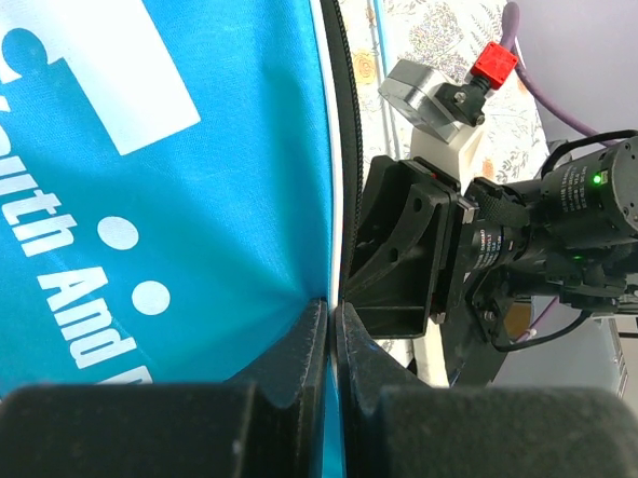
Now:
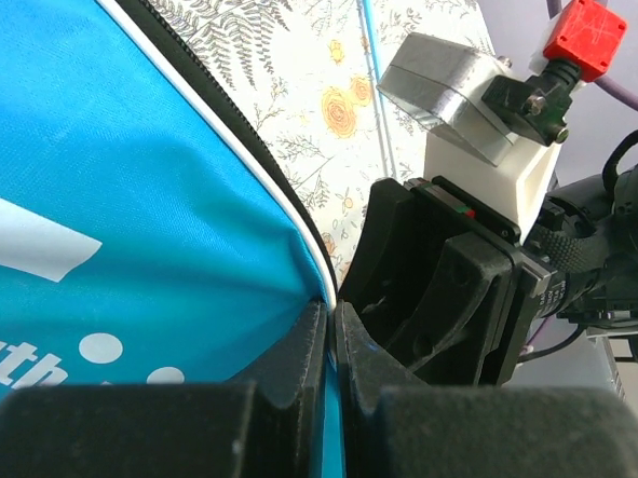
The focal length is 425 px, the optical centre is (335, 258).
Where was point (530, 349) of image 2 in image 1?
[533, 332]
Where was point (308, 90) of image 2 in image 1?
hidden
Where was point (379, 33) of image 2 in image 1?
[386, 4]
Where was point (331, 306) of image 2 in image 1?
moved
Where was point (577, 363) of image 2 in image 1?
[580, 344]
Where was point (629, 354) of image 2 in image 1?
[636, 330]
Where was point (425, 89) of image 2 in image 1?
moved
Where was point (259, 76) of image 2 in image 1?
hidden
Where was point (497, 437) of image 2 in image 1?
on the gripper
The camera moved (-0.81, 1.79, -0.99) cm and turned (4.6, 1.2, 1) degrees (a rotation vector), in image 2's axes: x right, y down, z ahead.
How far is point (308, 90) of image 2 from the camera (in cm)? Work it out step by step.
Same point in image 1: hidden, so can't triangulate
Depth ~ 33.5 cm
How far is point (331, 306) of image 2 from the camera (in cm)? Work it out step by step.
Same point in image 1: it moved, so can't triangulate
Depth ~ 13.8 cm
